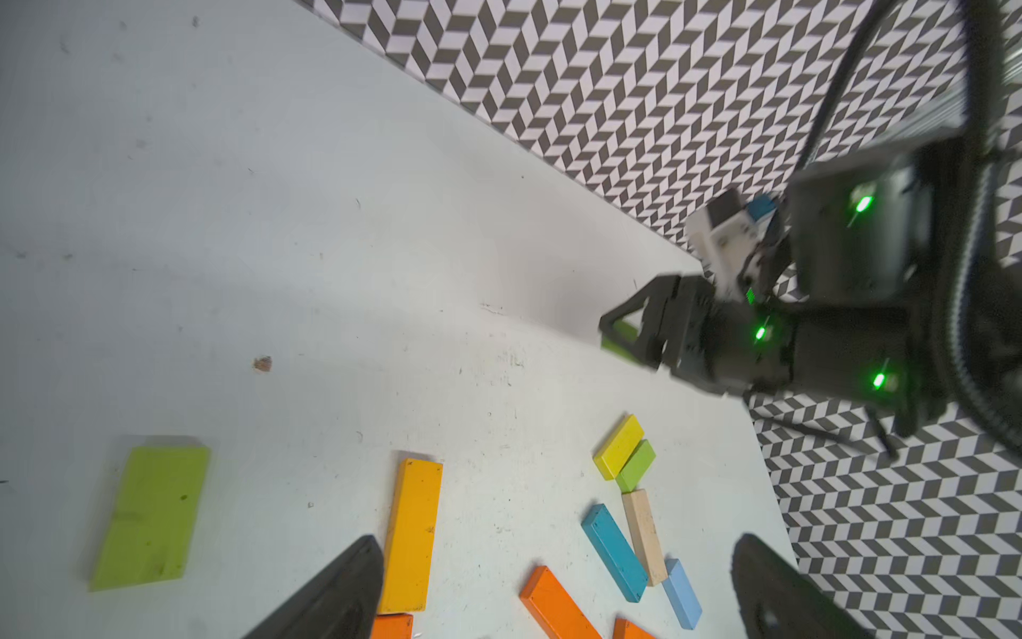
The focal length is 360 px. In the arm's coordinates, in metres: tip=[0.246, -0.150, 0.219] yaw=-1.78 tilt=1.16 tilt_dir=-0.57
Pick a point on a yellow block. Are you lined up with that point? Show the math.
Yellow block: pixel (417, 491)
Where the gripper would land if lowered straight down: (340, 564)
Gap right in the image ~ 0.037 m
Gap up in the image ~ 0.043 m
Image right, in the arm's axes = (cos(yaw), sin(yaw)) = (cos(-1.78), sin(-1.78)) = (-0.208, -0.978)
Image up, in the arm's axes = (-sin(yaw), cos(yaw)) = (0.978, -0.208)
Move = gap right * image right + gap up * image up = 0.037 * (-0.208, -0.978) + 0.043 * (0.978, -0.208) = (0.034, -0.045) m
New position = tip + move = (0.246, -0.150) + (0.034, -0.045) = (0.280, -0.195) m
Distance to move = sqrt(0.034**2 + (-0.045)**2) = 0.056 m
Lined up (within 0.02 m)? 0.056 >= 0.02, so no
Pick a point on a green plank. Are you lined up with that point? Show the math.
Green plank: pixel (143, 553)
Where the gripper would land if lowered straight down: (340, 564)
Gap right in the image ~ -0.091 m
Gap up in the image ~ 0.002 m
Image right, in the arm's axes = (cos(yaw), sin(yaw)) = (cos(-1.78), sin(-1.78)) = (-0.208, -0.978)
Image up, in the arm's axes = (-sin(yaw), cos(yaw)) = (0.978, -0.208)
Move = gap right * image right + gap up * image up = -0.091 * (-0.208, -0.978) + 0.002 * (0.978, -0.208) = (0.021, 0.089) m
New position = tip + move = (0.246, -0.150) + (0.021, 0.089) = (0.267, -0.061) m
Distance to move = sqrt(0.021**2 + 0.089**2) = 0.091 m
Lined up (within 0.02 m)? 0.091 >= 0.02, so no
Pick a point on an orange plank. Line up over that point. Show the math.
Orange plank: pixel (551, 606)
Where the gripper would land if lowered straight down: (340, 564)
Gap right in the image ~ 0.167 m
Gap up in the image ~ -0.025 m
Image right, in the arm's axes = (cos(yaw), sin(yaw)) = (cos(-1.78), sin(-1.78)) = (-0.208, -0.978)
Image up, in the arm's axes = (-sin(yaw), cos(yaw)) = (0.978, -0.208)
Move = gap right * image right + gap up * image up = 0.167 * (-0.208, -0.978) + (-0.025) * (0.978, -0.208) = (-0.059, -0.158) m
New position = tip + move = (0.246, -0.150) + (-0.059, -0.158) = (0.187, -0.308) m
Distance to move = sqrt((-0.059)**2 + (-0.158)**2) = 0.169 m
Lined up before moving (within 0.02 m)? 0.169 >= 0.02, so no
